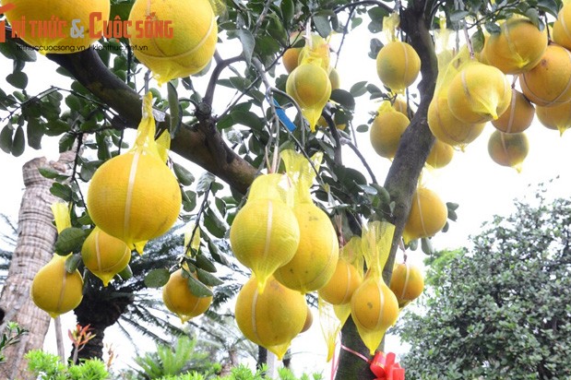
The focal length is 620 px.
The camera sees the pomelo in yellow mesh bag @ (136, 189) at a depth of 3ft.
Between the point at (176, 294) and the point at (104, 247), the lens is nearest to the point at (104, 247).
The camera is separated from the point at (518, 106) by 5ft.
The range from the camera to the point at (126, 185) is 3ft.
